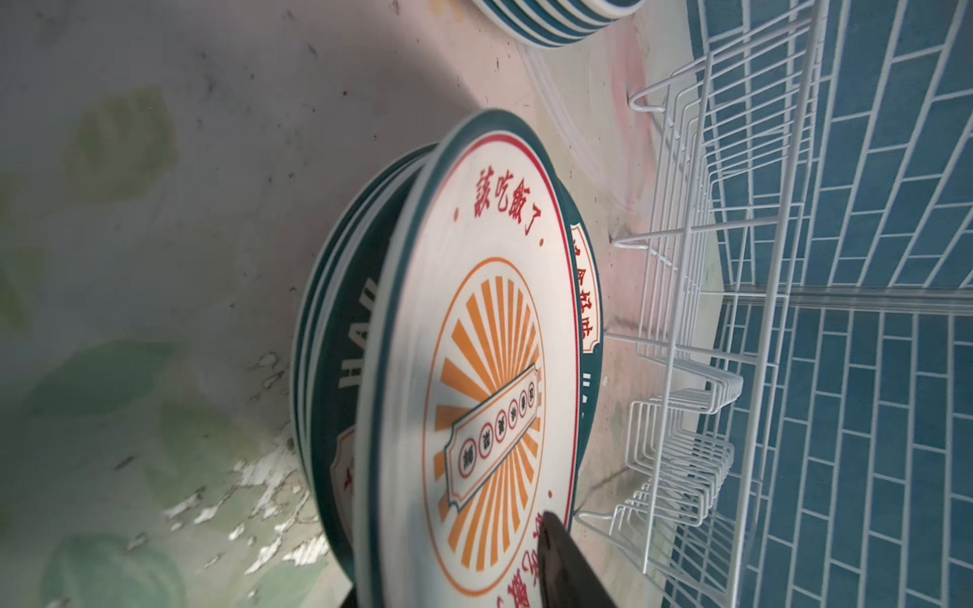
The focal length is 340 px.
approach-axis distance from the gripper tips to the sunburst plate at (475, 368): 3.7 cm
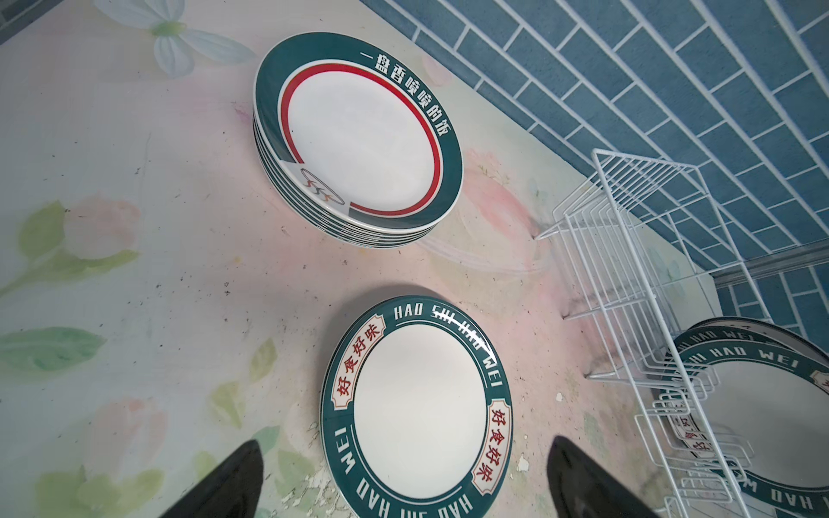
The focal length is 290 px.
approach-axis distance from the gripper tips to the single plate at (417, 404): 12.9 cm
